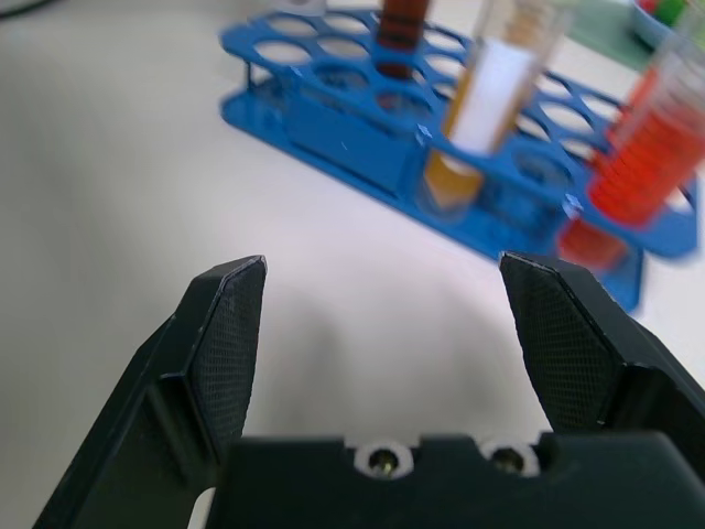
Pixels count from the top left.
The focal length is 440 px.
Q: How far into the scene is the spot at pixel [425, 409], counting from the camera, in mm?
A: 150mm
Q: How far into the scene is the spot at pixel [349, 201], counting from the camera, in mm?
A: 219mm
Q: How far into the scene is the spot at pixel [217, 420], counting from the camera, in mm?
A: 69mm
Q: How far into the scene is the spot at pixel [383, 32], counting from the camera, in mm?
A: 237mm
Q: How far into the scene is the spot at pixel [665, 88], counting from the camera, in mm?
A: 150mm
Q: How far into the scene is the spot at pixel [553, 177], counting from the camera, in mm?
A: 195mm
